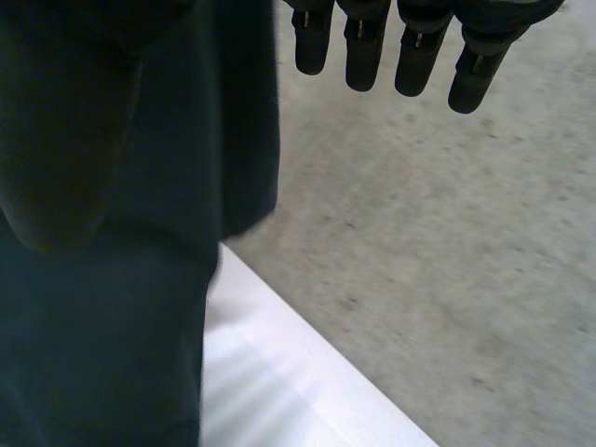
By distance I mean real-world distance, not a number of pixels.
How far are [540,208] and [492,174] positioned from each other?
0.07m

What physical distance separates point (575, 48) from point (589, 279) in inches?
11.89

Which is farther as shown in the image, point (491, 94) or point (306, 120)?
point (306, 120)

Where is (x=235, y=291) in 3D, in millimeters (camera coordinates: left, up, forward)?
(88, -105, 541)

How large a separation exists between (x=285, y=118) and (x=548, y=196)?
41.2 cm

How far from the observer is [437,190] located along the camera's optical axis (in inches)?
21.13

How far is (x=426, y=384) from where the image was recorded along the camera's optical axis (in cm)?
53.4

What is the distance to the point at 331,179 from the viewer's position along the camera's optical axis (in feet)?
1.97

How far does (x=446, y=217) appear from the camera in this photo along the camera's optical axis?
0.53 metres

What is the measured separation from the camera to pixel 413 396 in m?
0.54

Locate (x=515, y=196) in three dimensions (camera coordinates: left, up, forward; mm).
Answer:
(-302, 33, 498)

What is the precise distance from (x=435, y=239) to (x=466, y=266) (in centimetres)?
5.6

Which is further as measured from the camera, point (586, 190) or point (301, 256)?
point (301, 256)

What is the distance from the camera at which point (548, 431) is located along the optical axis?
1.564 ft

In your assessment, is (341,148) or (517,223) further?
(341,148)

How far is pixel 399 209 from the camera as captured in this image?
55.6cm

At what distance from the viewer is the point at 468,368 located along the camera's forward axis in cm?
51.4

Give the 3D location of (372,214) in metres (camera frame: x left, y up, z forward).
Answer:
(-0.120, 0.009, 0.572)

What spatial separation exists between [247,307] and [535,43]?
1.772 feet

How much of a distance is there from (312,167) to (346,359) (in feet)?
1.03

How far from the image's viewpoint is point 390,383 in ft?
1.81
